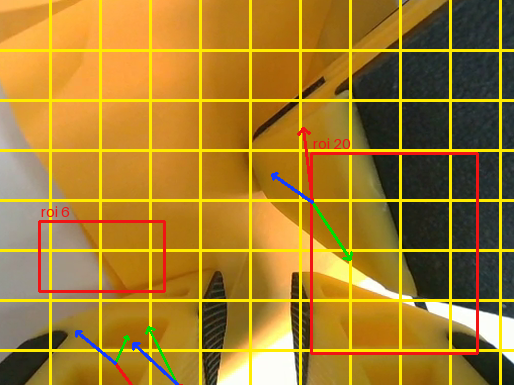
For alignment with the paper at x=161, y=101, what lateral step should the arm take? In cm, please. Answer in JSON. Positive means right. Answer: {"right_cm": -2.0}
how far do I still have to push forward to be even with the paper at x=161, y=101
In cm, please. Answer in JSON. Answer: {"result_cm": 1.1}
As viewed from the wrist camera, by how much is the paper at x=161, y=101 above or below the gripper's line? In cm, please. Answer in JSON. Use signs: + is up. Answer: {"up_cm": 4.3}
